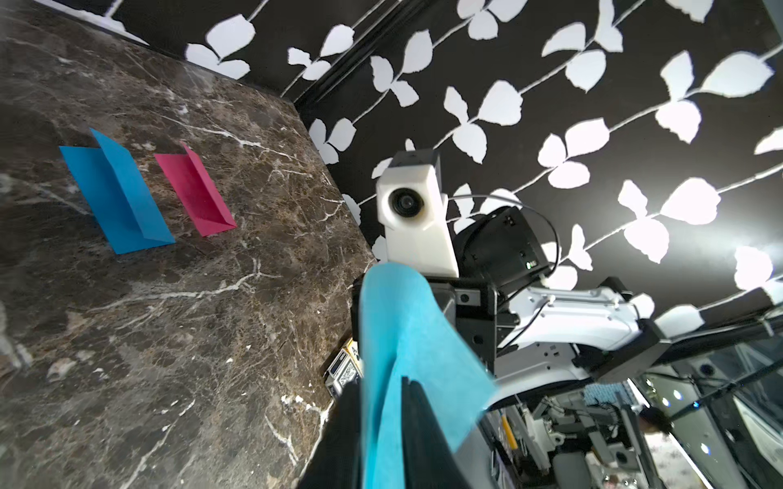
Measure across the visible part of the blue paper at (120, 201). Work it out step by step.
Real span ≈ 11.9 cm
Opposite edges: (92, 148), (146, 248)
Span in the image = √((146 - 92)² + (248 - 148)²) = 114 px
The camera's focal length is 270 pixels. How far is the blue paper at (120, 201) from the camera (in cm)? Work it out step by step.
Distance = focal length × real span / span in the image = 270 × 11.9 / 114 = 28.2 cm
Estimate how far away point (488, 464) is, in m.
0.81
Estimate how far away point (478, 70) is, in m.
0.69
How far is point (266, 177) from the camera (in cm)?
53.6
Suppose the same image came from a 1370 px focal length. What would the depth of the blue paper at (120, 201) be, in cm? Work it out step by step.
Distance = focal length × real span / span in the image = 1370 × 11.9 / 114 = 143.0 cm
